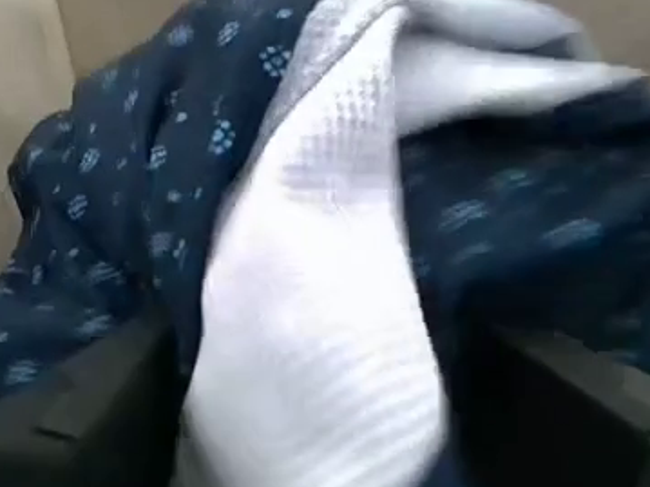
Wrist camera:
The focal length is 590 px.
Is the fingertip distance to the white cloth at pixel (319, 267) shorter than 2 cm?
Nope.
